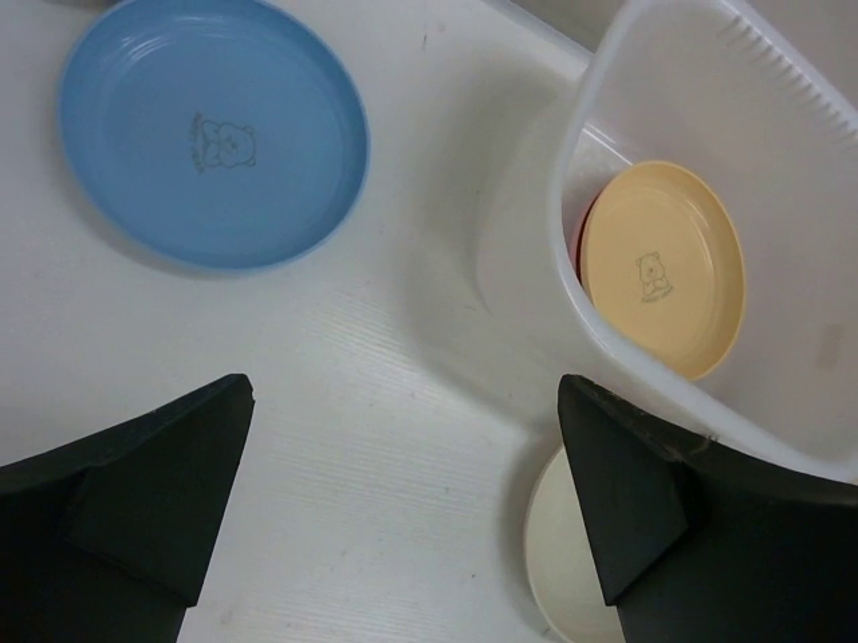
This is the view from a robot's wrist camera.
### To spot the plastic bin at 692,83 near the beginning of an edge-to-edge sweep of the photo, should the sweep begin at the right or left edge? Return JSON.
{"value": "right"}

### On a centred gripper, which side is a bumper pad against the plastic bin at 692,83 least needed, left or right? Return JSON.
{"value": "left"}

